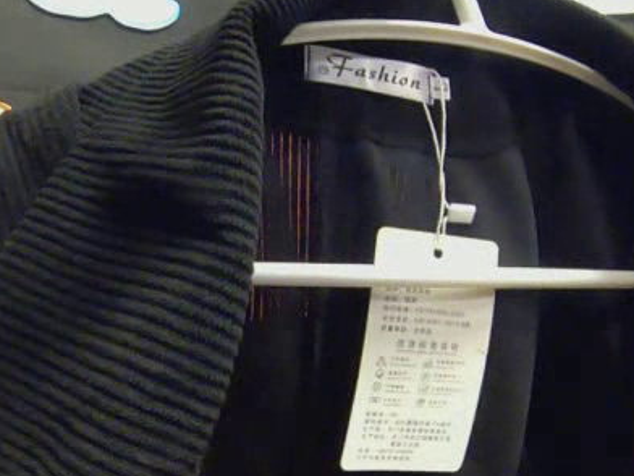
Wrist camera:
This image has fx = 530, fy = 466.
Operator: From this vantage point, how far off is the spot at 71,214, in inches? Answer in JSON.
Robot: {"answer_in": 4.1}
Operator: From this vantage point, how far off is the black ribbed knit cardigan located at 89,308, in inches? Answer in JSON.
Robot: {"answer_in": 3.8}
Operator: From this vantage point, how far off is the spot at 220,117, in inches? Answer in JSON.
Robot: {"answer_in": 4.4}
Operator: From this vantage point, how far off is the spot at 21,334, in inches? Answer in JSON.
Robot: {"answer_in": 3.6}
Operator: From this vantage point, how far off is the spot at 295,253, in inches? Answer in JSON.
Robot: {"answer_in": 6.9}
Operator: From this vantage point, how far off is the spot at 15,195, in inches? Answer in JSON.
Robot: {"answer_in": 4.5}
